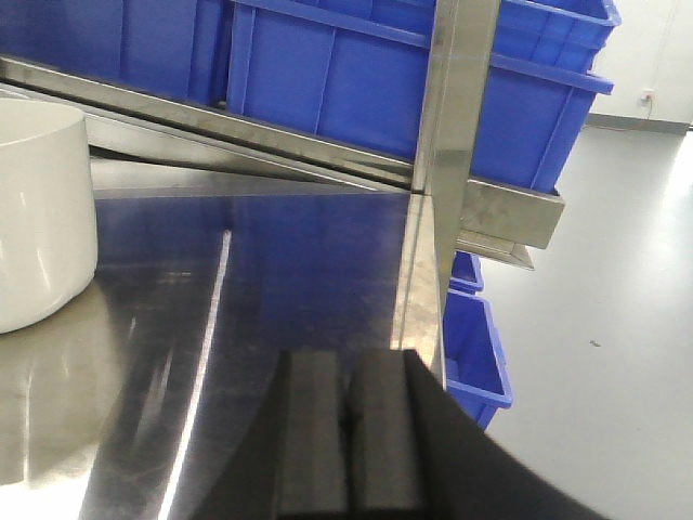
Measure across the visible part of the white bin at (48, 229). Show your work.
Actual span: about 14.2 cm
Edge pixels: (48, 103), (48, 315)
Span in the image = 315 - 103 = 212 px
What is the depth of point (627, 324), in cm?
193.5
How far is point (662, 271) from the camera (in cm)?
233.8
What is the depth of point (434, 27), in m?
0.547
